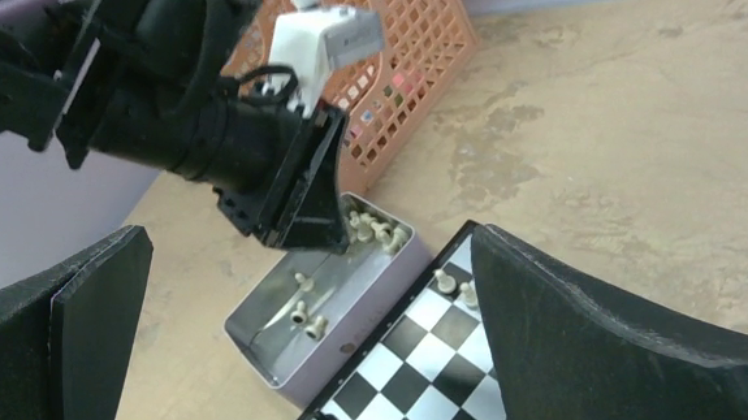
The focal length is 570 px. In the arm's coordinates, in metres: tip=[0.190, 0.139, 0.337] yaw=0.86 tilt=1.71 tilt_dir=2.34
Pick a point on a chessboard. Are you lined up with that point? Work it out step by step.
Chessboard: at (406, 419)
Going straight down, the gripper lands: below the image
Offset right in the image ≈ -0.098 m
Offset up in the image ≈ 0.100 m
Image right, in the arm's axes = (cos(yaw), sin(yaw)) = (cos(0.86), sin(0.86)) = (0.652, 0.758)
Image up, in the arm's axes = (-sin(yaw), cos(yaw)) = (-0.758, 0.652)
Move = offset right × image right + offset up × image up = -0.098 × (0.652, 0.758) + 0.100 × (-0.758, 0.652) = (-0.140, -0.009) m
Target = tip + move = (0.190, 0.139) + (-0.140, -0.009) = (0.050, 0.130) m
Length of the move = √((-0.140)² + (-0.009)²) = 0.140 m
Lined up (within 0.02 m)? 0.140 ≥ 0.02, so no
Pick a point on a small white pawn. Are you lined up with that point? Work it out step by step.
Small white pawn: at (444, 282)
Going straight down, the gripper lands: below the image
Offset right in the image ≈ -0.045 m
Offset up in the image ≈ 0.208 m
Image right, in the arm's axes = (cos(yaw), sin(yaw)) = (cos(0.86), sin(0.86)) = (0.652, 0.758)
Image up, in the arm's axes = (-sin(yaw), cos(yaw)) = (-0.758, 0.652)
Move = offset right × image right + offset up × image up = -0.045 × (0.652, 0.758) + 0.208 × (-0.758, 0.652) = (-0.187, 0.102) m
Target = tip + move = (0.190, 0.139) + (-0.187, 0.102) = (0.003, 0.241) m
Length of the move = √((-0.187)² + 0.102²) = 0.213 m
Lined up (within 0.02 m)? 0.213 ≥ 0.02, so no
